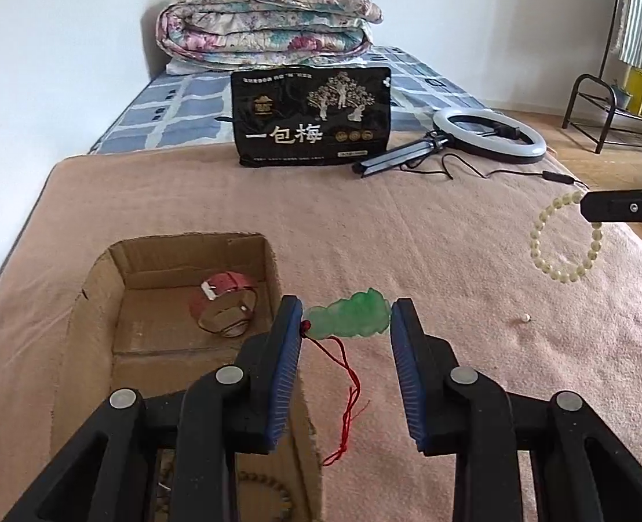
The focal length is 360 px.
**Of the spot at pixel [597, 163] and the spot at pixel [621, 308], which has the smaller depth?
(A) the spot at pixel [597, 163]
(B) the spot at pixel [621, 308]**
B

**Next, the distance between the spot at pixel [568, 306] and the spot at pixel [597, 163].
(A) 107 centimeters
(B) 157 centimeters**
B

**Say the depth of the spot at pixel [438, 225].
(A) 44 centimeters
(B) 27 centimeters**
A

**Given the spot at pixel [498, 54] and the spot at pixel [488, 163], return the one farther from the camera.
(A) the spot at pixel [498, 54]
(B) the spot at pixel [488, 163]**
A

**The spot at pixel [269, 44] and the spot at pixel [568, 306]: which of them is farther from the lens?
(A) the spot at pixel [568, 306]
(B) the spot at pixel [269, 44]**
B

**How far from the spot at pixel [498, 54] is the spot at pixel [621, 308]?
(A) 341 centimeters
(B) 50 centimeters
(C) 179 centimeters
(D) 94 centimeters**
C

